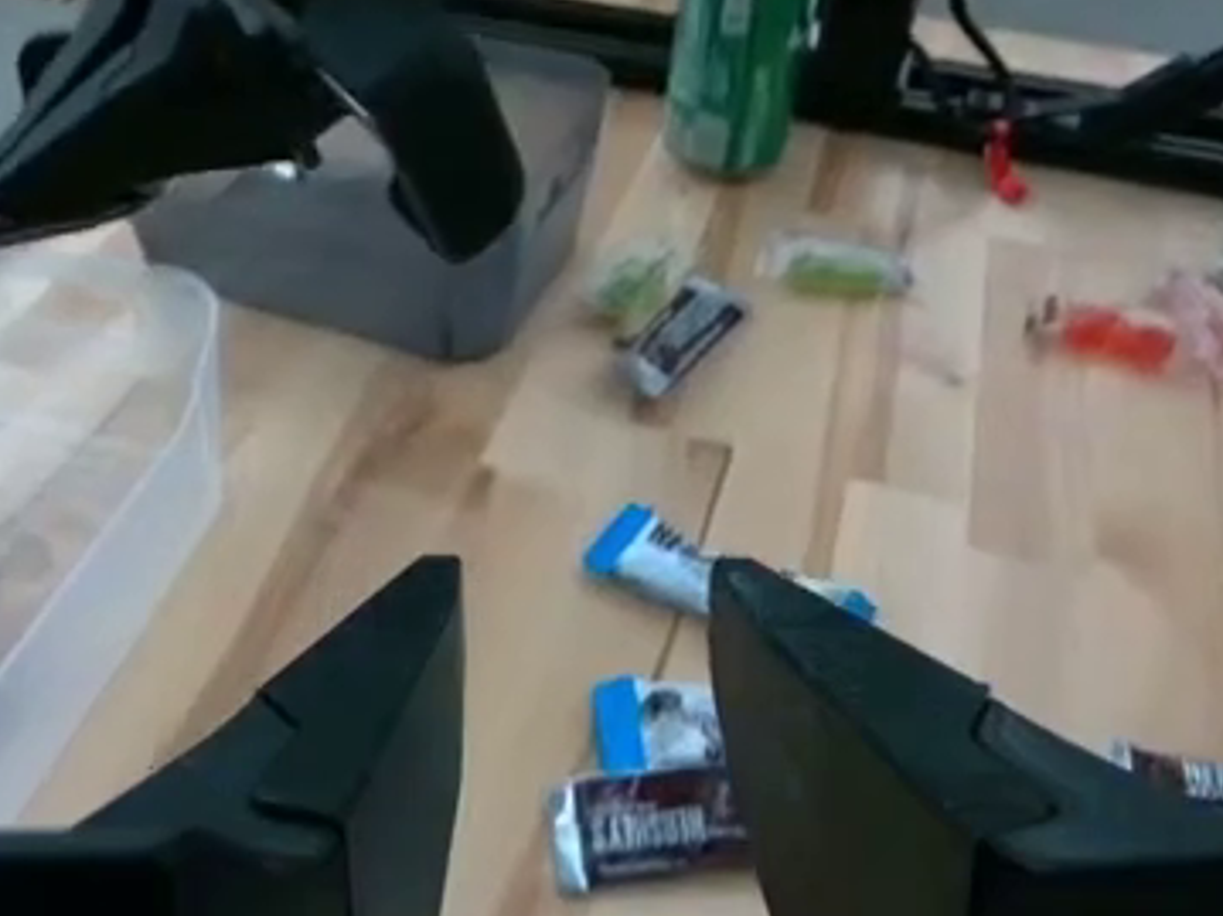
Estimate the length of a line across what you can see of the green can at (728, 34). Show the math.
Real size ≈ 6.2 cm
Edge pixels: (679, 25), (806, 50)
Apparent size = √((806 − 679)² + (50 − 25)²) = 129 px
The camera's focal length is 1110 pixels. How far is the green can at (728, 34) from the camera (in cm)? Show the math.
Distance from the camera = focal length × real size ÷ apparent size = 1110 × 6.2 ÷ 129 = 53.3 cm
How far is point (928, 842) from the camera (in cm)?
6.4
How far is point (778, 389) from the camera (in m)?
0.447
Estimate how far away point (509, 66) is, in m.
0.519
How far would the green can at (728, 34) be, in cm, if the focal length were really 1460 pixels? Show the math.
Distance from the camera = focal length × real size ÷ apparent size = 1460 × 6.2 ÷ 129 = 70.2 cm
